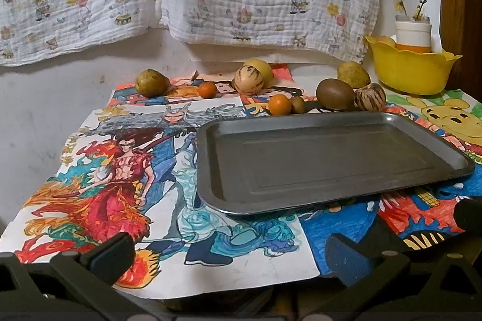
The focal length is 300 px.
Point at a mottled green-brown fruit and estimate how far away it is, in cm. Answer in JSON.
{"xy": [151, 84], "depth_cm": 52.5}
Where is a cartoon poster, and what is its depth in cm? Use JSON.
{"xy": [126, 173], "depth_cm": 31.8}
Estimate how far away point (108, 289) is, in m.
0.073
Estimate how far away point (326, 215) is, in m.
0.234
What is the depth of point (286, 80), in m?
0.618
